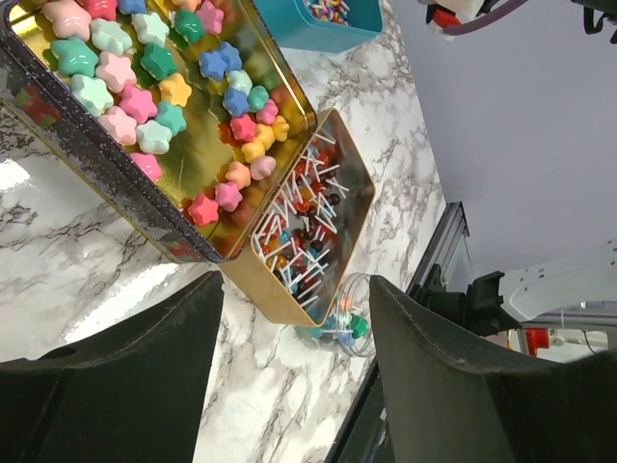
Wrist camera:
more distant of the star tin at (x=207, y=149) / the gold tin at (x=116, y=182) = star tin
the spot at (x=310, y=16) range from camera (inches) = 13.3
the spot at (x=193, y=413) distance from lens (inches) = 4.4
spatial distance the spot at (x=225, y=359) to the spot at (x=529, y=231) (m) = 0.763
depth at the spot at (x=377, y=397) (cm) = 49.0
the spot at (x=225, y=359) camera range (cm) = 30.6
